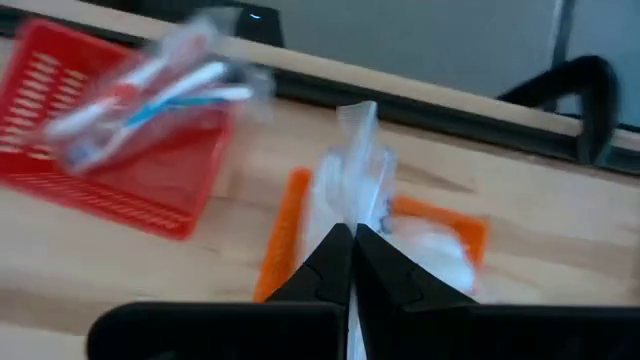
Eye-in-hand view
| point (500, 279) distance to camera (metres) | 0.29 |
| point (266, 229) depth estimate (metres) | 0.28 |
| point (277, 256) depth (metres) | 0.25 |
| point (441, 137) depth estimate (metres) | 0.30 |
